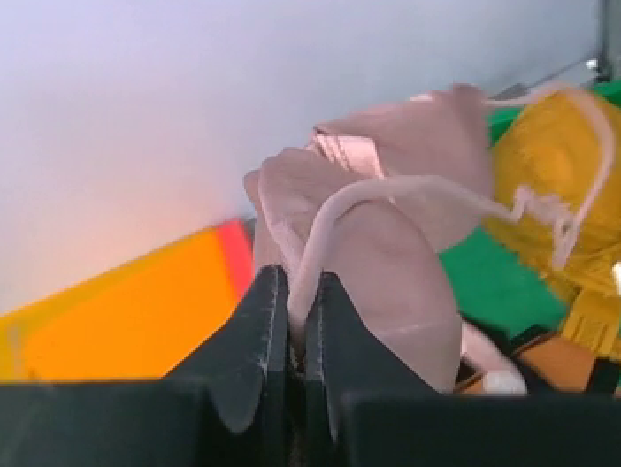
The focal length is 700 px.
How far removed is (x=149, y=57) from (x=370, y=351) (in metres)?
0.414

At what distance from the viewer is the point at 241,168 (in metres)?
0.602

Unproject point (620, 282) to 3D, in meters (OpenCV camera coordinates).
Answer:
(0.231, 0.036, 0.515)

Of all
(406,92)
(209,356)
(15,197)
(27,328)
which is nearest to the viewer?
(209,356)

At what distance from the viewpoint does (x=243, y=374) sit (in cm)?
8.9

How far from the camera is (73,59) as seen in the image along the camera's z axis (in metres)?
0.449

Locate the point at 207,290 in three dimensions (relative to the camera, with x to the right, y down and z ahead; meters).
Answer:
(-0.093, 0.052, 0.632)

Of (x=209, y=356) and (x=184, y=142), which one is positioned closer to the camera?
(x=209, y=356)

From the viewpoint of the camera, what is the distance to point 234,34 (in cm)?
47.8

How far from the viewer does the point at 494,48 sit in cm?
57.9

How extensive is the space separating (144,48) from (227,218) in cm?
22.6

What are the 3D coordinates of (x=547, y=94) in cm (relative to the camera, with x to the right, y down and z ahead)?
(18.4, -10.8, 53.2)

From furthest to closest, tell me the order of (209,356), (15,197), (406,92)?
(406,92) > (15,197) > (209,356)

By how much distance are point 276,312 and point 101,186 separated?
477mm

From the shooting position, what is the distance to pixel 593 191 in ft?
1.609

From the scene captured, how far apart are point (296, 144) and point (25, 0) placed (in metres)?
0.258

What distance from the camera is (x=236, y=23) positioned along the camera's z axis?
1.540ft

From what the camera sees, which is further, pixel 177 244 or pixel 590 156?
pixel 177 244

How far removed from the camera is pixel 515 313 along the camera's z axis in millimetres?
548

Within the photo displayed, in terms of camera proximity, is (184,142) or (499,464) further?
(184,142)

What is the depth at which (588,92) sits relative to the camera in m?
0.513

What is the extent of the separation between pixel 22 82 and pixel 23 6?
6.1 centimetres

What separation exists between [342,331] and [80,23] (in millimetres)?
384
